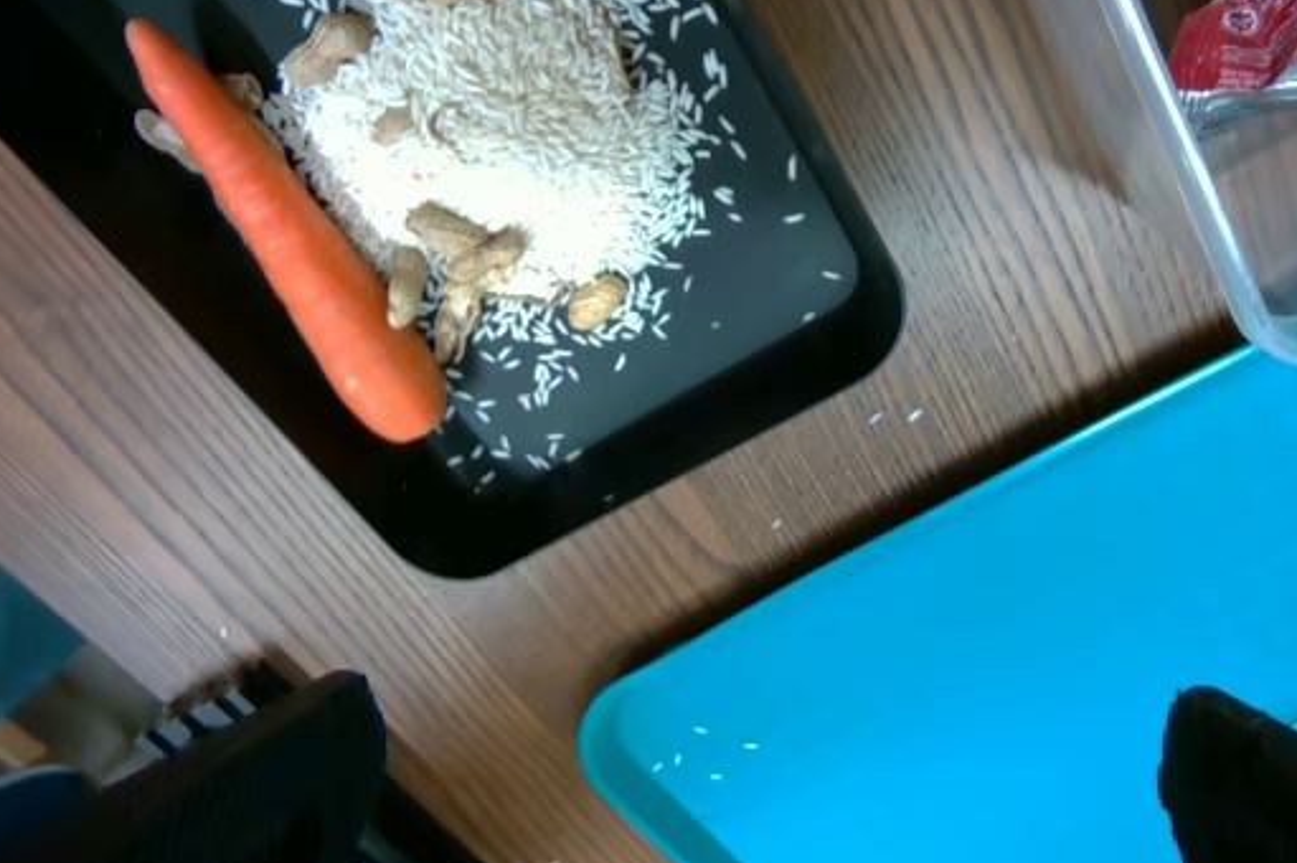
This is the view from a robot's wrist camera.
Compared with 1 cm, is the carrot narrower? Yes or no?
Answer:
no
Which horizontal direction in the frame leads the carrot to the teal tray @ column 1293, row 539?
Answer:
right
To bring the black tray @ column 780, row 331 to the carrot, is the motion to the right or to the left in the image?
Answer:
left
